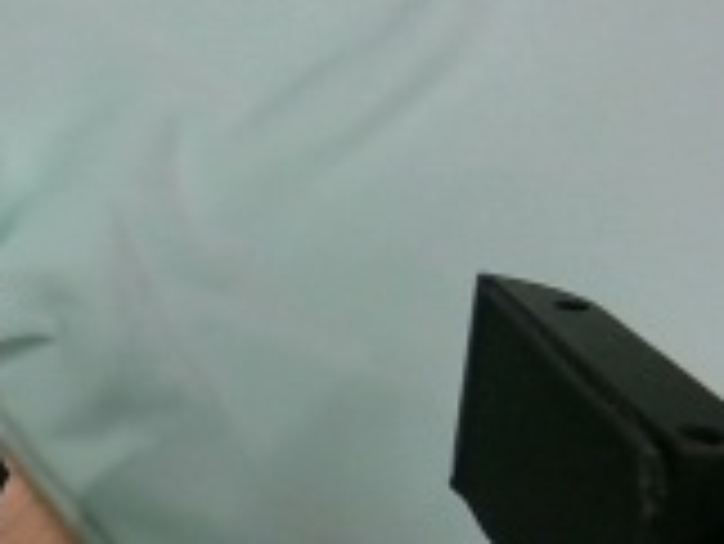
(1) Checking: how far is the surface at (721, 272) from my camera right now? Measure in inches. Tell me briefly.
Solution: Around 6 in.
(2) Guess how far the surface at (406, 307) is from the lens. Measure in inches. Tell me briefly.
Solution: About 6 in from the camera.
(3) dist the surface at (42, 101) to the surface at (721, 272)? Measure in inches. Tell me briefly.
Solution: approx 4 in
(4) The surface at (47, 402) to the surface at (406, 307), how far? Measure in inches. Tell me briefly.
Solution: 2 in
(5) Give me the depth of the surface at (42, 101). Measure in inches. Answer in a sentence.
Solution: It's roughly 6 in from the lens.
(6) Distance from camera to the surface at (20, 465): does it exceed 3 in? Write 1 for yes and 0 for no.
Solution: 1
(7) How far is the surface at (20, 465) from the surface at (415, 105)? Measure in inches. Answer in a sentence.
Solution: It's about 3 in.
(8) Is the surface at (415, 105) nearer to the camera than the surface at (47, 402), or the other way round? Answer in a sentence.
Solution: It's the surface at (47, 402).
